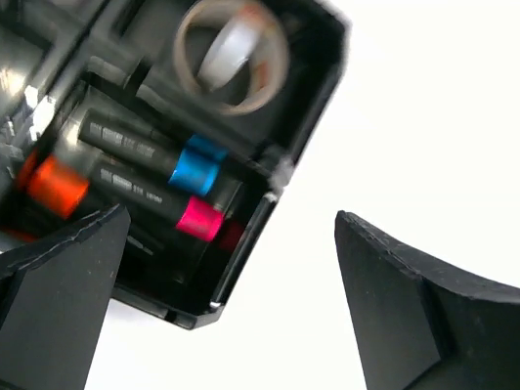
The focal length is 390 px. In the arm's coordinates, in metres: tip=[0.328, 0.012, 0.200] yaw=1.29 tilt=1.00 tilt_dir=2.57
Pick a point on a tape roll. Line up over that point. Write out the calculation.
Tape roll: at (230, 50)
Going straight down, the gripper lands at: (153, 204)
Error right in the image ≈ 0.044 m
Error up in the image ≈ 0.112 m
Image right, in the arm's axes = (cos(yaw), sin(yaw)) = (cos(1.29), sin(1.29)) = (0.277, 0.961)
Image up, in the arm's axes = (-sin(yaw), cos(yaw)) = (-0.961, 0.277)
Move = error right · image right + error up · image up = 0.044 · (0.277, 0.961) + 0.112 · (-0.961, 0.277) = (-0.095, 0.073) m
Goal = tip + move = (0.328, 0.012) + (-0.095, 0.073) = (0.233, 0.085) m
Length of the move = √((-0.095)² + 0.073²) = 0.120 m
Lined up before moving (within 0.02 m)? 0.120 ≥ 0.02, so no
